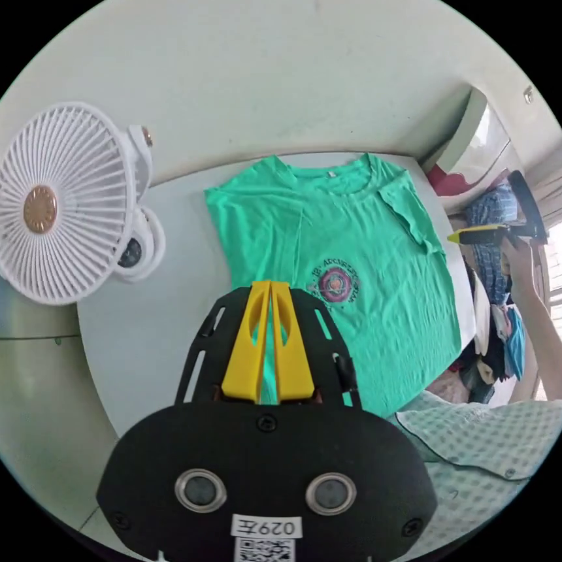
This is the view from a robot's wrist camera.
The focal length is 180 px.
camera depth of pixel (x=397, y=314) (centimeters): 36.6
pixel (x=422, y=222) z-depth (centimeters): 41.6
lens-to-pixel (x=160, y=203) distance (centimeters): 33.6
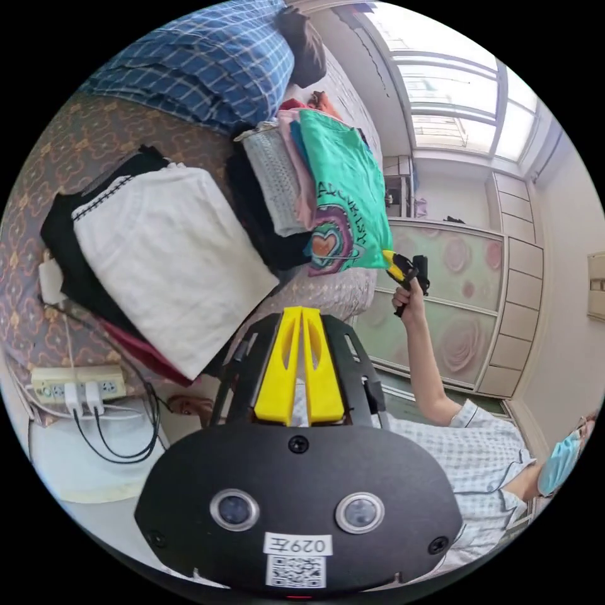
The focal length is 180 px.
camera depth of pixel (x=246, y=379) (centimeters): 7.2
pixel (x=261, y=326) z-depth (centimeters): 10.3
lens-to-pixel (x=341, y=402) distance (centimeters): 6.7
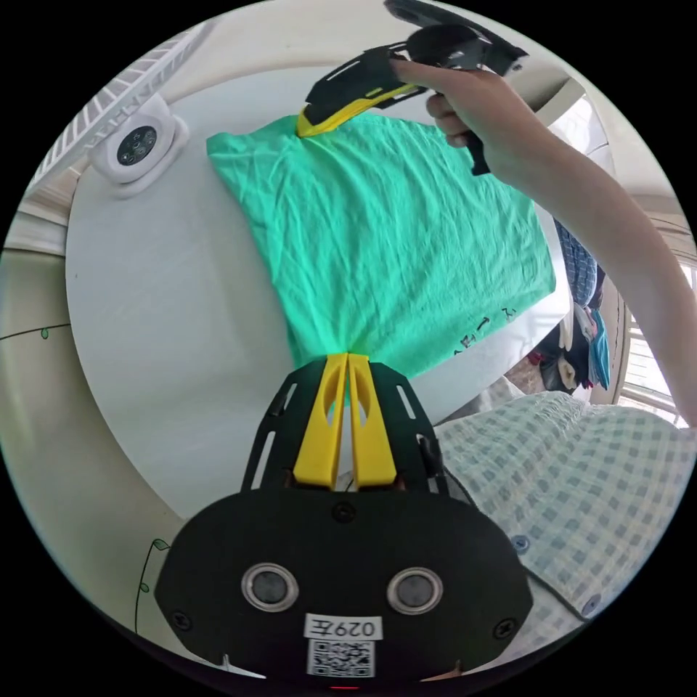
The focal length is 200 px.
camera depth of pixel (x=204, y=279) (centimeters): 16.6
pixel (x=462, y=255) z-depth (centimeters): 23.8
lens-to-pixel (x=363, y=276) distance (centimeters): 20.3
